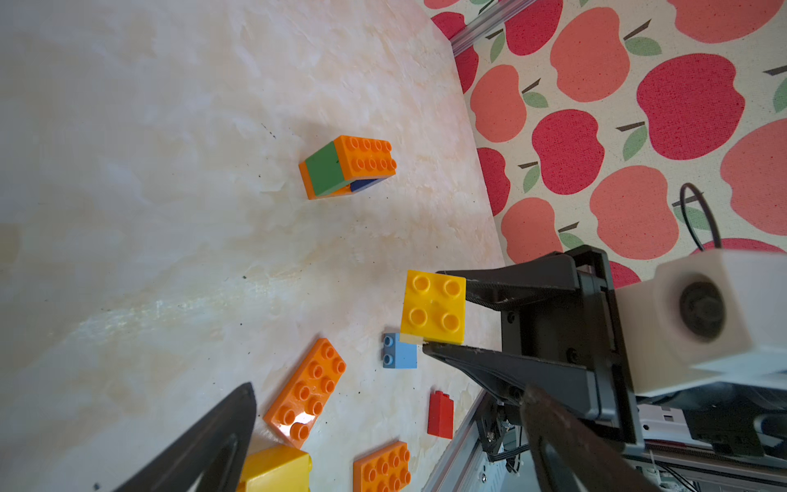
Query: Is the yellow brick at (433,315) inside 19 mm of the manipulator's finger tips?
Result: no
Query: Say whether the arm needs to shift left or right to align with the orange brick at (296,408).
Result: Looks like left.
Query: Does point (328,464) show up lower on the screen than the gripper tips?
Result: Yes.
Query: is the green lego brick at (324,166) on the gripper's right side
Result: no
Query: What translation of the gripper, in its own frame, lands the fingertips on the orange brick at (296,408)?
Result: The fingertips will meet the orange brick at (296,408) after a gripper-frame move of 63 mm to the left, 94 mm down and 58 mm forward.
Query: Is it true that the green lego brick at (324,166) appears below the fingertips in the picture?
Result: No.
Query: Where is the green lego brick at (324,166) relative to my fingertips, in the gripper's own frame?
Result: It's 54 mm to the left, 36 mm up and 170 mm forward.
